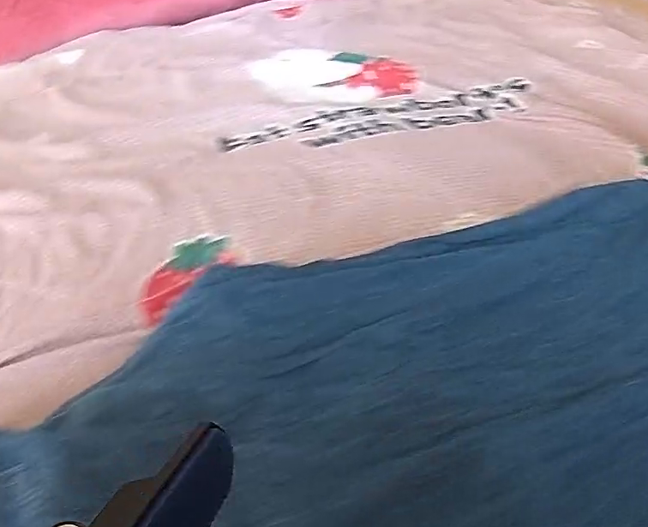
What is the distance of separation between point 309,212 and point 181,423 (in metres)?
0.163

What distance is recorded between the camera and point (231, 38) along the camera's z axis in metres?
0.569

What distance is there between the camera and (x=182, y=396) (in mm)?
202

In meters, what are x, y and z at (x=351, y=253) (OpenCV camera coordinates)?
(0.015, -0.006, 0.285)

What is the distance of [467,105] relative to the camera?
404 millimetres

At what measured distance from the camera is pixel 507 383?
0.192m

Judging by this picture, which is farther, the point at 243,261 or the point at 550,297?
the point at 243,261

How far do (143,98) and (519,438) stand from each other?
17.89 inches

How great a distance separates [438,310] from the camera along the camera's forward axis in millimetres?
221

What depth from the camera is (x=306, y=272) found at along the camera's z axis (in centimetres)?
24.0

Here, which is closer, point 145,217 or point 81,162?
point 145,217

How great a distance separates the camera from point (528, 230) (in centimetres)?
24.1

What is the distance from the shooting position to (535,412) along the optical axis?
0.181 m

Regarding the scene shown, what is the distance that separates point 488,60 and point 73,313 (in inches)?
16.52

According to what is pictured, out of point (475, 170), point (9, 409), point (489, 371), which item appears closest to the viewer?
point (489, 371)

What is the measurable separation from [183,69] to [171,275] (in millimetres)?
315

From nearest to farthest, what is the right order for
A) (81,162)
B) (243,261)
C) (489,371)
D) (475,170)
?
(489,371)
(243,261)
(475,170)
(81,162)

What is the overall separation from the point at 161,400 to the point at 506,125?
308 mm

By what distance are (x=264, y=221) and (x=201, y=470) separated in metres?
0.229

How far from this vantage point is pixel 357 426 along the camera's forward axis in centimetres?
18.5

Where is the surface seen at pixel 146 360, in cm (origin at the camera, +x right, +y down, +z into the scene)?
(-7.9, 4.1, 21.9)

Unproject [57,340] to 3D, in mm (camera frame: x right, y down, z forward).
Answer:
(-149, 39, 263)
